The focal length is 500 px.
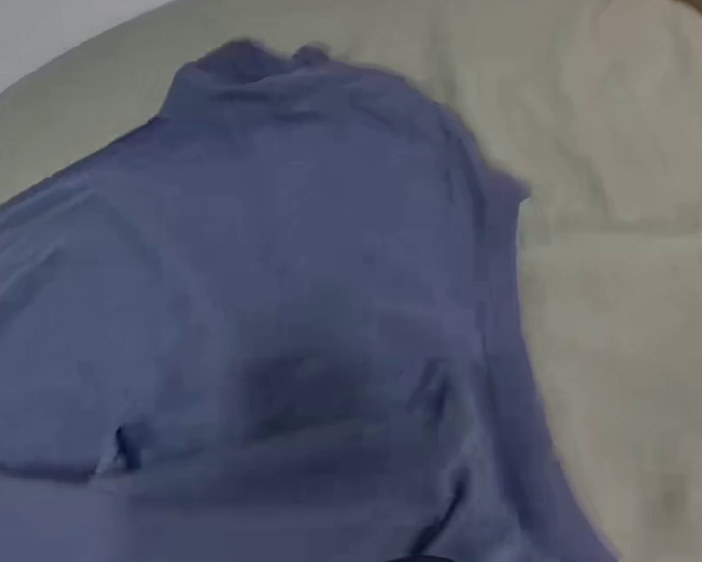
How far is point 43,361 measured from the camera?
0.278 metres

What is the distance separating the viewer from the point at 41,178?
0.456 metres

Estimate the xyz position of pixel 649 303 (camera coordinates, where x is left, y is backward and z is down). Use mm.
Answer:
(-134, -199, 7)

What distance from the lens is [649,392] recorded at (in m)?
0.173

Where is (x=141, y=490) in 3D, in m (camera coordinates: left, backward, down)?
(0.097, -0.202, 0.090)

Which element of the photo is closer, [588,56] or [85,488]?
[85,488]

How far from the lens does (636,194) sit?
0.243m

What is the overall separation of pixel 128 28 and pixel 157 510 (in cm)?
85.7

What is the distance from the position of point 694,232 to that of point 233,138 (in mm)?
316

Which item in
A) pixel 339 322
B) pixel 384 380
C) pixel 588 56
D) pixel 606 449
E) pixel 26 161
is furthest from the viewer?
pixel 26 161

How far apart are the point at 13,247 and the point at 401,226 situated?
346 millimetres

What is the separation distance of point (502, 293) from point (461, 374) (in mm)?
46

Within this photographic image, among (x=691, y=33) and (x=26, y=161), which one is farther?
(x=26, y=161)

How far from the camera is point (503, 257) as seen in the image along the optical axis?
0.233 meters

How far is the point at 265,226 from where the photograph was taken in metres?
0.293

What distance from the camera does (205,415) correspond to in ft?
0.719

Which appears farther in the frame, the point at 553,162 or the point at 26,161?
the point at 26,161

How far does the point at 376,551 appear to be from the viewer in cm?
16.1

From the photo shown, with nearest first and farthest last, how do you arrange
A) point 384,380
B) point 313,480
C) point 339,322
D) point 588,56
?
point 313,480 < point 384,380 < point 339,322 < point 588,56

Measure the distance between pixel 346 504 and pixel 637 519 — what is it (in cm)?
10.9

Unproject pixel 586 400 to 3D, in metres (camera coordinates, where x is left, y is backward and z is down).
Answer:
(-0.093, -0.179, 0.046)

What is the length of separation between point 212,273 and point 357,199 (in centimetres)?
9.2

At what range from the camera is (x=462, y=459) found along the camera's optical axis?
0.577 ft
